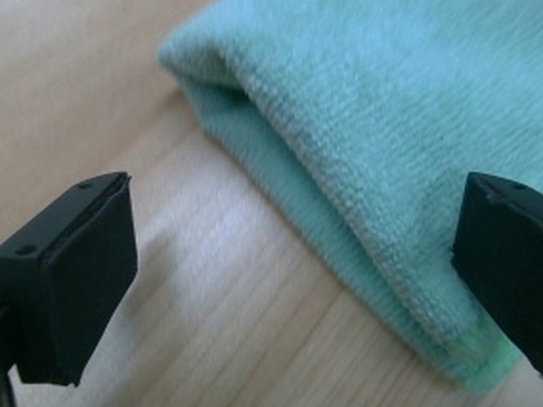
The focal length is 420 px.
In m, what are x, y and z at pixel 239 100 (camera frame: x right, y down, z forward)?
(-0.009, -0.030, 0.119)

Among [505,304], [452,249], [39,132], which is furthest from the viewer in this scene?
[39,132]

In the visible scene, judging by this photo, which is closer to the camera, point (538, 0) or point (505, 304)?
point (505, 304)

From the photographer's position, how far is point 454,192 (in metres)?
0.105

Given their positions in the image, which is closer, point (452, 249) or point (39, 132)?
point (452, 249)

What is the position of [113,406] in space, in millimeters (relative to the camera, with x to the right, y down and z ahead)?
(-39, 50, 102)

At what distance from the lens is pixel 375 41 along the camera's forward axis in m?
0.114

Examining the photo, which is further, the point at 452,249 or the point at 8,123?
the point at 8,123

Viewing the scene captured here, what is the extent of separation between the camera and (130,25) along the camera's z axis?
14.2 cm

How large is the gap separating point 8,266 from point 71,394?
54 mm

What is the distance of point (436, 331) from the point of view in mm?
95

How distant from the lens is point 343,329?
111 millimetres

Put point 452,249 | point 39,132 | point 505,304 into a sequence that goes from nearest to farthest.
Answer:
point 505,304 → point 452,249 → point 39,132

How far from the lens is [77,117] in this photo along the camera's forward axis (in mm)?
129

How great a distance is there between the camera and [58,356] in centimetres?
6.8

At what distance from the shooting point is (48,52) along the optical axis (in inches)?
5.38

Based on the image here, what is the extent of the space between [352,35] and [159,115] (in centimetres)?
6.3

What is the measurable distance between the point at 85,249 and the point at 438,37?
112 mm

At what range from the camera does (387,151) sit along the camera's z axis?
10.3 centimetres

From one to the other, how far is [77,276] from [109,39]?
0.322ft

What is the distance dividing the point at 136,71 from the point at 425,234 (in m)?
0.102

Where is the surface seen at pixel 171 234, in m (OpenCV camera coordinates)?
(-0.028, 0.009, 0.118)

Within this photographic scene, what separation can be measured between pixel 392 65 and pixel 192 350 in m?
0.092
